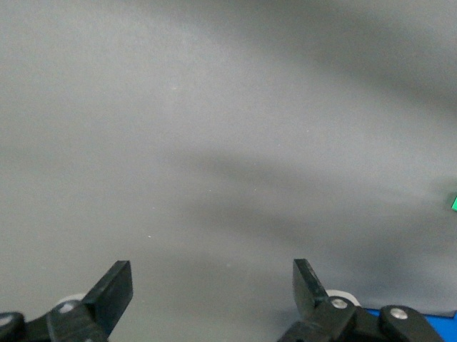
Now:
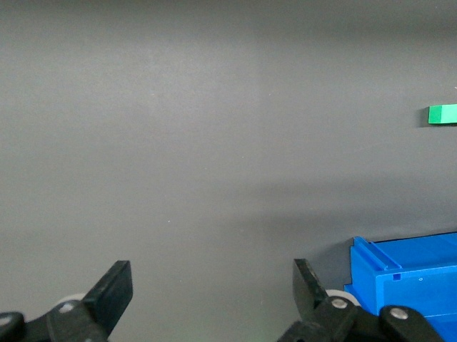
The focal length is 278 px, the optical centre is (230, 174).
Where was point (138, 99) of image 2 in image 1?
[154, 88]
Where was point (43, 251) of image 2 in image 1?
out of view
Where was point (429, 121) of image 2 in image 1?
[452, 207]
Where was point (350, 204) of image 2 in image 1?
[348, 267]
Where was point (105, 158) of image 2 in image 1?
[93, 145]
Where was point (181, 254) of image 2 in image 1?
[153, 275]
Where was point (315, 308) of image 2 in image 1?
on the gripper
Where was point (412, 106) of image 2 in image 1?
[443, 187]
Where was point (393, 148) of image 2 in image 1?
[410, 223]
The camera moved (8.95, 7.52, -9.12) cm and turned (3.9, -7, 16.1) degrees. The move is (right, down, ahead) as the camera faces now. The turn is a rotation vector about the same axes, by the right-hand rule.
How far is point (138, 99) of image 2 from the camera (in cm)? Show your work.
In image 1: (154, 88)
Lens distortion: small
Corrected for the turn = (154, 88) rotated by (-3.9, 7, -16.1) degrees = (173, 129)
Disparity in x = 173 - 138 = 35 px
Pixels from centre = 173 - 230 = -57 px
Depth = (focal length * move right - pixels from centre * move ahead) / disparity = (278 * 8.95 - (-57) * (-9.12)) / 35 = (2488.1 - 519.84) / 35 = 1968.26 / 35 = 56.2 cm
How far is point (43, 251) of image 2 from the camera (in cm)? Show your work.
In image 1: out of view, so can't triangulate
Depth: about 61.2 cm
